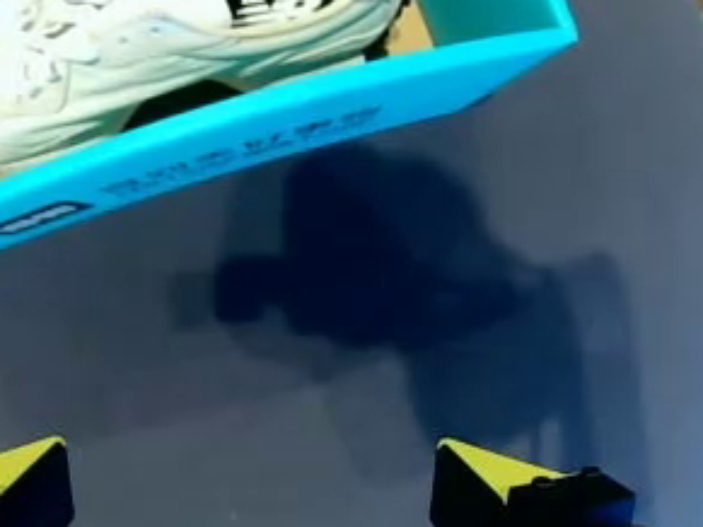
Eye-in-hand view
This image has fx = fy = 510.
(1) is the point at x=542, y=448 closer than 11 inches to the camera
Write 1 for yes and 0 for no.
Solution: 0
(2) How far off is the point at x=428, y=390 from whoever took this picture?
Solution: 13.3 inches
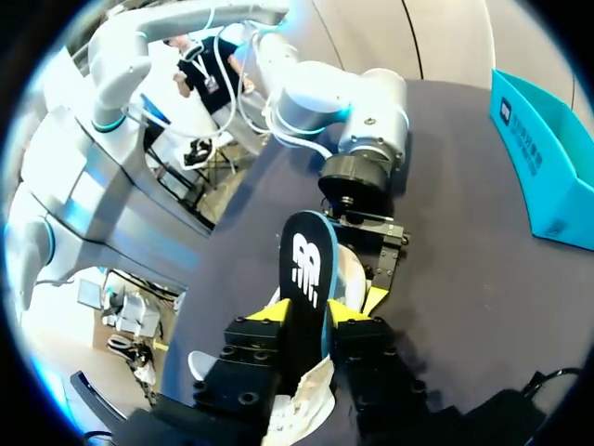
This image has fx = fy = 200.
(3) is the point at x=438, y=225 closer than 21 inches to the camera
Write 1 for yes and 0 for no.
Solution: 1
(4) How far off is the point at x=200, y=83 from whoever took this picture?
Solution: 39.5 inches
